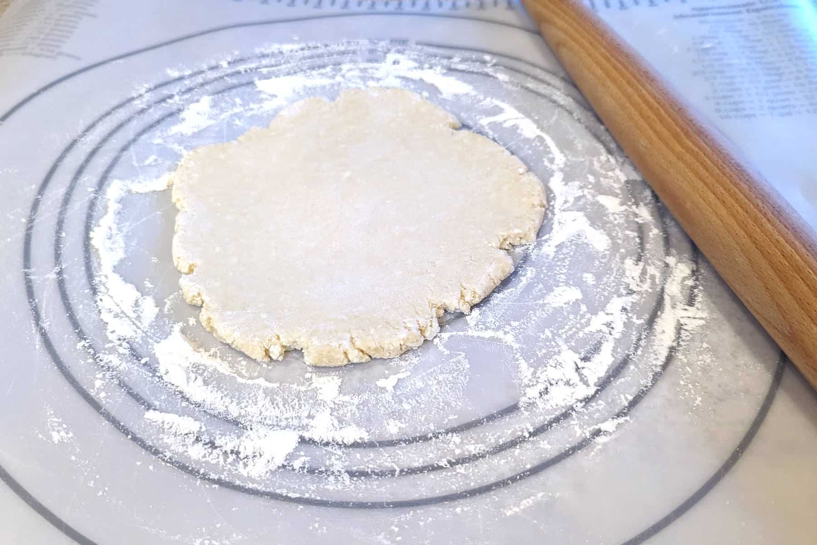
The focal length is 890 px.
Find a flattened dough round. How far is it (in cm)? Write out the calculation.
Position in the image: (349, 225)
Endpoints: (175, 258), (542, 190)
Apparent span = sqrt((542 - 175)**2 + (258 - 190)**2) = 373 px
True span ~ 14.5 cm
Depth = focal length * true span / apparent span = 890 * 14.5 / 373 = 34.6 cm
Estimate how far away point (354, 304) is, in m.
0.32
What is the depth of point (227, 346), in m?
0.32
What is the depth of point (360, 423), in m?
0.30
